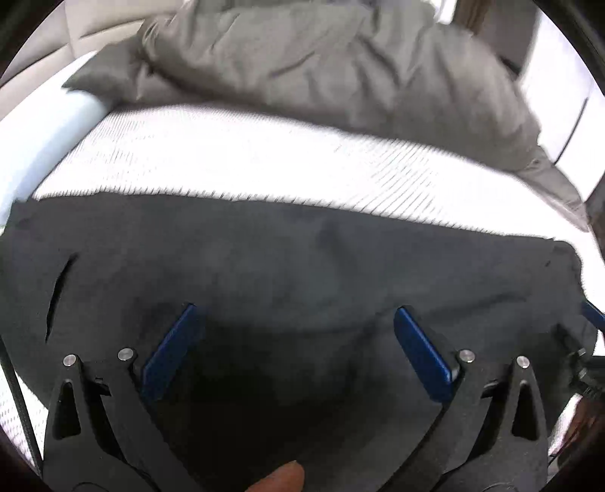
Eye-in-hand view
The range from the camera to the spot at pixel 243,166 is 31.3 centimetres.
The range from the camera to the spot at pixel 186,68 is 32.2 centimetres.
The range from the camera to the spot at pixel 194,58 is 31.1 centimetres.
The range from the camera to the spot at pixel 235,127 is 37.7 centimetres.
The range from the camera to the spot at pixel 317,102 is 36.1 centimetres.
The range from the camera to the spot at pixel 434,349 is 7.0 centimetres.
